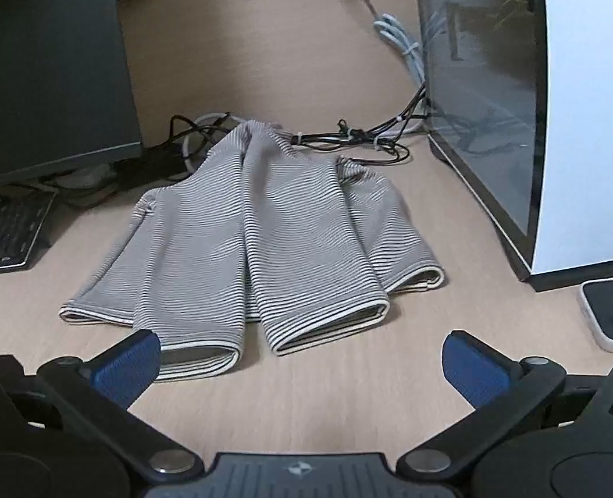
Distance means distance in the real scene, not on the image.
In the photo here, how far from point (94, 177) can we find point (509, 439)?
677 mm

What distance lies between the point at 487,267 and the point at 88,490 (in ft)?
1.124

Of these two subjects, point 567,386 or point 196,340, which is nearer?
point 567,386

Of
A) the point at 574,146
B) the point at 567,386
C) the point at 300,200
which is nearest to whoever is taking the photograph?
the point at 567,386

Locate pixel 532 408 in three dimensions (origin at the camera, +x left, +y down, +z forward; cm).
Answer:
(-4.1, 2.9, 6.8)

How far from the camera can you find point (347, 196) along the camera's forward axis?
1.499 ft

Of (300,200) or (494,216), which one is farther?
(300,200)

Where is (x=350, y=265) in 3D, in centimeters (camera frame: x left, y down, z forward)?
(-3.4, 1.3, 33.6)

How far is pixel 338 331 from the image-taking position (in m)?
0.297

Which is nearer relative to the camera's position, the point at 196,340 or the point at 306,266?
the point at 196,340

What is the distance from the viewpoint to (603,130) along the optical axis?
0.228 m

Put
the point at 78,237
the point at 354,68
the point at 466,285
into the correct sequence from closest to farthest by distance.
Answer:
the point at 466,285 < the point at 78,237 < the point at 354,68

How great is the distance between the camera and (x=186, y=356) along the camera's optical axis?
0.923ft

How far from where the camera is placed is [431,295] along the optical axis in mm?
319

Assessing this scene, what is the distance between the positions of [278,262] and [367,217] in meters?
0.109

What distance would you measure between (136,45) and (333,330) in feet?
1.741

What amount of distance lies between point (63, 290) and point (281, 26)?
0.450m

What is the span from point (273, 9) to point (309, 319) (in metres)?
0.470

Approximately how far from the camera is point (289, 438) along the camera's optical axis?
23.0 centimetres

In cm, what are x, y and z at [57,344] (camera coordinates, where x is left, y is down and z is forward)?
(21.2, 8.4, 32.3)

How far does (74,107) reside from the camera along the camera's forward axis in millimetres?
436

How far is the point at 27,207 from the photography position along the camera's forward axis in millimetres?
483

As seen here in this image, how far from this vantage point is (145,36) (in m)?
0.566
